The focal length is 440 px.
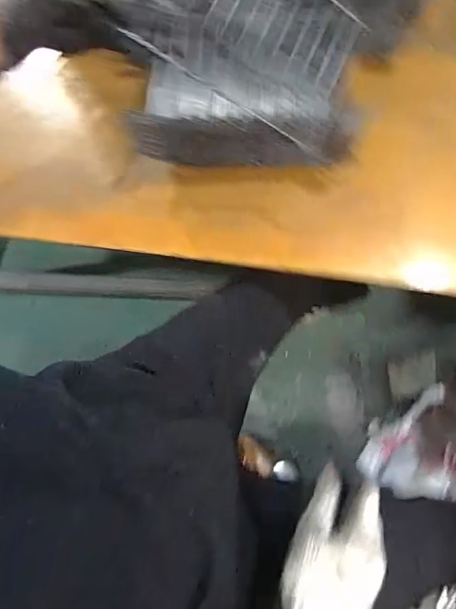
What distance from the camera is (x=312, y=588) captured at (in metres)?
0.335

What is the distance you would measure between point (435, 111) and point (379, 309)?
2.087ft

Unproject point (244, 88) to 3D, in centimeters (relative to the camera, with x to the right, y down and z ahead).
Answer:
(2.0, -24.6, 47.8)

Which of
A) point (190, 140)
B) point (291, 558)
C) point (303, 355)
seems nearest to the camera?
point (291, 558)

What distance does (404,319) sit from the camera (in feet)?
3.762

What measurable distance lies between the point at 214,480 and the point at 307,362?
33.19 inches

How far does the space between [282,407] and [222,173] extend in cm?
75.1

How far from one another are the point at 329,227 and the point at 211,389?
10.20 inches

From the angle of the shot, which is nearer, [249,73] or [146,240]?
[249,73]

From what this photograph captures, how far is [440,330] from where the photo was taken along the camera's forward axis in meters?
1.087

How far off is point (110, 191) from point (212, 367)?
11.48 inches

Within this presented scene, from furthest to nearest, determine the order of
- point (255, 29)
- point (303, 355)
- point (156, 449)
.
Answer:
point (303, 355), point (255, 29), point (156, 449)

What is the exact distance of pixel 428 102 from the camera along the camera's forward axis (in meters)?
0.644

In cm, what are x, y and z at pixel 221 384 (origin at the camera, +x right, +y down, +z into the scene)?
(-0.3, 8.8, 54.3)

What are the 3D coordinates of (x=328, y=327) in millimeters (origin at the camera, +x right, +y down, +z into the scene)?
(289, 57, 1236)

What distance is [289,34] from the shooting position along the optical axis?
1.576 ft

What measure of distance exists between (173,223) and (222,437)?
0.923 feet

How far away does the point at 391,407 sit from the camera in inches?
43.35

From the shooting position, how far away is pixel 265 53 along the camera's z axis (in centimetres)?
47.9

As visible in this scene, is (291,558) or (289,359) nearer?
(291,558)

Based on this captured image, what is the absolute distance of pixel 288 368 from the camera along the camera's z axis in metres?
1.241

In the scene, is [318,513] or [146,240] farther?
[146,240]

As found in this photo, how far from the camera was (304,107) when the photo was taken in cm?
50.5
